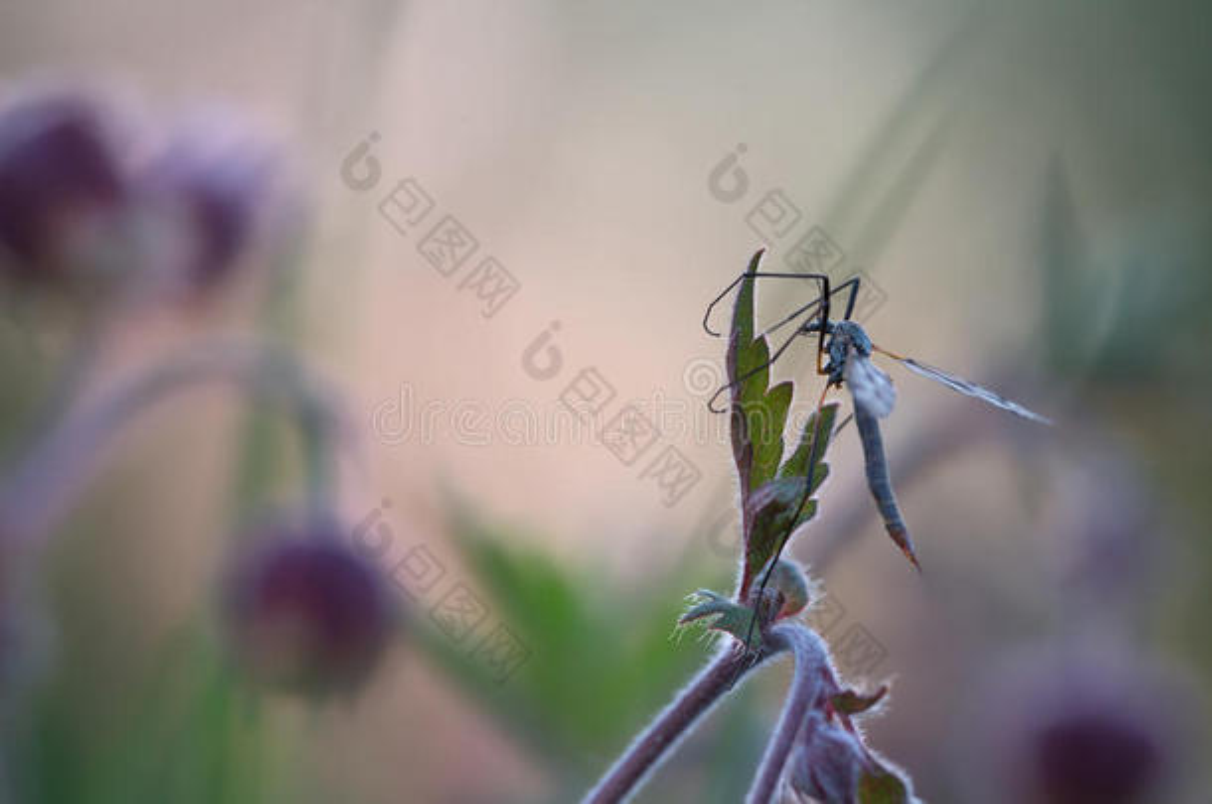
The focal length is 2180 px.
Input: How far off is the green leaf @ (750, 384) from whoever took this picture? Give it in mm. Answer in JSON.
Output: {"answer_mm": 125}
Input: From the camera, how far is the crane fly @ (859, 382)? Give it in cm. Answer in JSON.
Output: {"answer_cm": 12.2}
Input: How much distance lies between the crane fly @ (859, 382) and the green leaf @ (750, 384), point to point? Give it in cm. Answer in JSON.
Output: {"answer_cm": 0.7}
